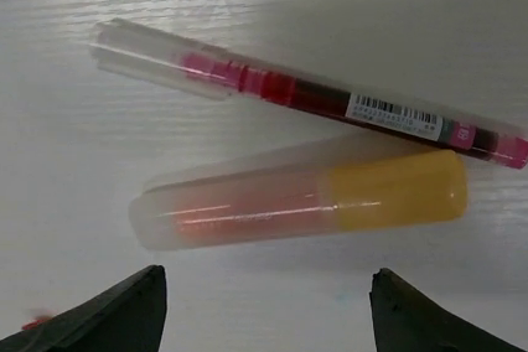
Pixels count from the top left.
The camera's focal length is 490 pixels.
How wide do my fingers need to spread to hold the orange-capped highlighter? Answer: 0.9 inches
